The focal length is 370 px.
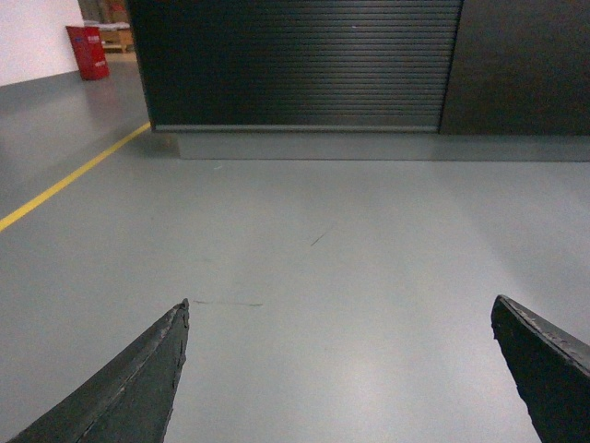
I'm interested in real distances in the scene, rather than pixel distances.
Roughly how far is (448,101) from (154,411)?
1742 mm

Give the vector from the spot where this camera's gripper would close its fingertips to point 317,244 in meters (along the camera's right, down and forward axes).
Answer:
(0.042, 0.028, 1.143)

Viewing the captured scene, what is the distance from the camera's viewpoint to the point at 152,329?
0.087 meters

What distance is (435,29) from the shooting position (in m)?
1.453

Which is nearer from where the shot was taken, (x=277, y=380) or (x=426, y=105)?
(x=277, y=380)

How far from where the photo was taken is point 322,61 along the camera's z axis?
1.556 meters

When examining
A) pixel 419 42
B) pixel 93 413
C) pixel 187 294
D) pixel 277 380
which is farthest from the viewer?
pixel 419 42

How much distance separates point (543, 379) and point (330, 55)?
5.411ft

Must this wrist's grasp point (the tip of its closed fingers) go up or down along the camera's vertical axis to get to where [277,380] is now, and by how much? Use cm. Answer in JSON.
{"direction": "down", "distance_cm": 30.1}

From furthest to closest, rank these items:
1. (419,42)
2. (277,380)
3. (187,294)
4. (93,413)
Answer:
1. (419,42)
2. (187,294)
3. (277,380)
4. (93,413)

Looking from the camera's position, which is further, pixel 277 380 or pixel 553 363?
pixel 277 380

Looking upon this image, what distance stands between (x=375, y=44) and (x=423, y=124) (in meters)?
0.403

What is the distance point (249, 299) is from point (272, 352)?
19.6 centimetres

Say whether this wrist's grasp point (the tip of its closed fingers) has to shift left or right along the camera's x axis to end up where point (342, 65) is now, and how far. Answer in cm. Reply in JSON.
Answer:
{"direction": "right", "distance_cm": 16.0}

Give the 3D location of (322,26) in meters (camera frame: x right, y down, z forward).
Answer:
(0.080, -0.818, 1.485)

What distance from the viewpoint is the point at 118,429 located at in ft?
0.222

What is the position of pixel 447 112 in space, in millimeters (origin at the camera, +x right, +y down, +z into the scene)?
(632, -509, 1606)

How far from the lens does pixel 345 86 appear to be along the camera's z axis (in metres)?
1.603

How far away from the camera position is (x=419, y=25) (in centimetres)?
145.3

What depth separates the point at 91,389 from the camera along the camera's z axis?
71mm

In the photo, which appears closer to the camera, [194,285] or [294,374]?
[294,374]

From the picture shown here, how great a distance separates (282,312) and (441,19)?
1.280m

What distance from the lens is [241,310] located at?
0.968 meters

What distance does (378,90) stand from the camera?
1.599 meters

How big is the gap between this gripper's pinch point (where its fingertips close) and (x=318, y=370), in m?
0.767

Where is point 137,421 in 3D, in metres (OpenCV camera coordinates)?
(-0.033, 0.039, 0.074)
